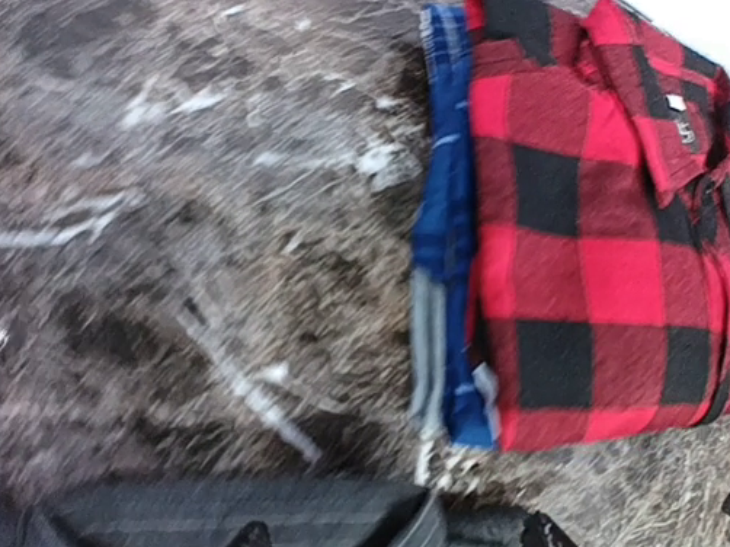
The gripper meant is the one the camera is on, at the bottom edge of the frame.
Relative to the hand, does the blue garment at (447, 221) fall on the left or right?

right

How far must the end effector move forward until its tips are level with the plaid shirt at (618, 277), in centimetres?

~12.0 centimetres

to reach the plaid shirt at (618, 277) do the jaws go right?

yes

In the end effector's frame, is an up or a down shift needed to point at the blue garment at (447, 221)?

up

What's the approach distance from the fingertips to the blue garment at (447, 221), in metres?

~0.144 metres

